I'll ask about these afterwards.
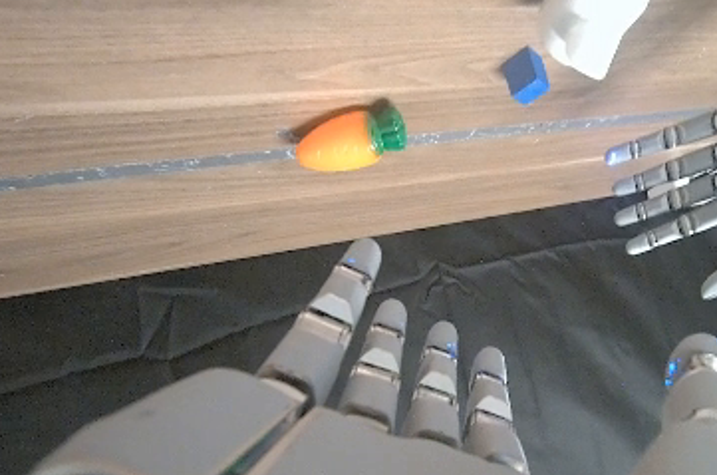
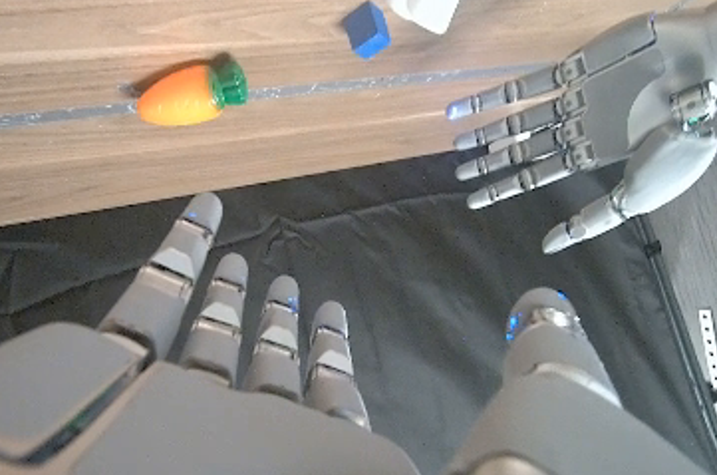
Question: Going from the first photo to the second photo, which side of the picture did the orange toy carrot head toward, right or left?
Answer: left

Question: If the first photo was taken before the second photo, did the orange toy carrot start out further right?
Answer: yes

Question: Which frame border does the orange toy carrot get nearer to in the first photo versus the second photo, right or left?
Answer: right

